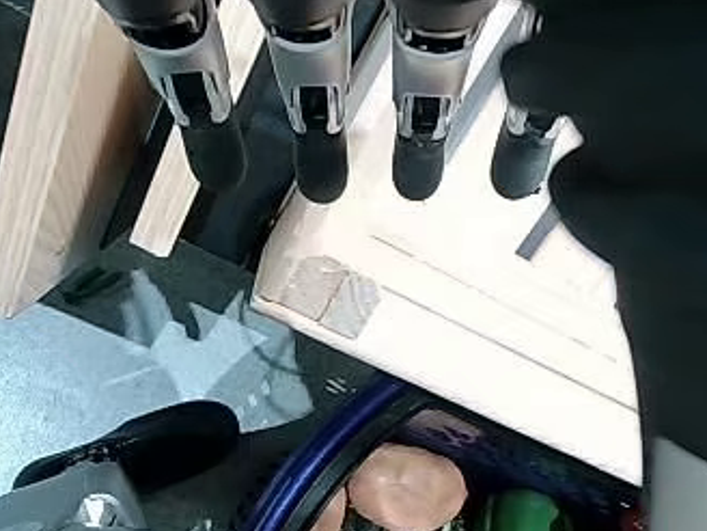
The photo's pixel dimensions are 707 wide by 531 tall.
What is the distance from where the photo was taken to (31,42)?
190 mm

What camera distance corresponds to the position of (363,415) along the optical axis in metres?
0.349

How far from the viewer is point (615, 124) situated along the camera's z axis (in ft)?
0.179

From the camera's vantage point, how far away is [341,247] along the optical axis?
238 millimetres

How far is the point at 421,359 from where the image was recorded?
0.250 meters

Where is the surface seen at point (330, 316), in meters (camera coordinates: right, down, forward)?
(-0.008, 0.018, 0.237)

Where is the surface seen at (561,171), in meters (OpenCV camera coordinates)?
(0.020, -0.009, 0.065)

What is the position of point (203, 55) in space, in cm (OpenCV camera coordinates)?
(-3.0, -4.1, 14.0)

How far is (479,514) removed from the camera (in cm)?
50.0

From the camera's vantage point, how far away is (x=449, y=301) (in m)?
0.257

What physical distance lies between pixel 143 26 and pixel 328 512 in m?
0.388

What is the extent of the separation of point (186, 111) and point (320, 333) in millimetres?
102

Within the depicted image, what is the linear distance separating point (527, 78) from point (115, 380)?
2.221 ft

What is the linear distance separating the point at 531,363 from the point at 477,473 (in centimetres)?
24.9

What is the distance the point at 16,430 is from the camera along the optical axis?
64.1 centimetres

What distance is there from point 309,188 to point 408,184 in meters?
0.028

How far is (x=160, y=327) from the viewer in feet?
2.203
